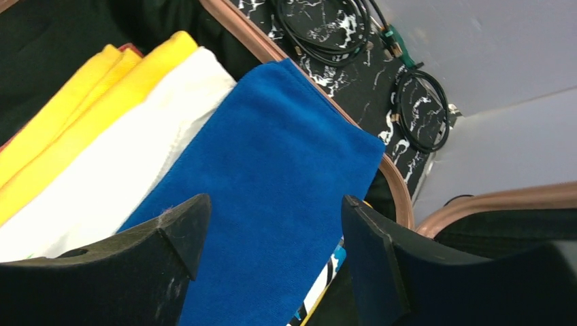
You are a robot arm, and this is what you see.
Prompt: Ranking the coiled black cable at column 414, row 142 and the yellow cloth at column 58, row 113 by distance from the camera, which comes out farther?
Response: the coiled black cable

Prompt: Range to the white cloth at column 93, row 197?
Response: 196 millimetres

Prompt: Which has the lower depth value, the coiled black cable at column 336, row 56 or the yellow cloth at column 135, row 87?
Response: the yellow cloth

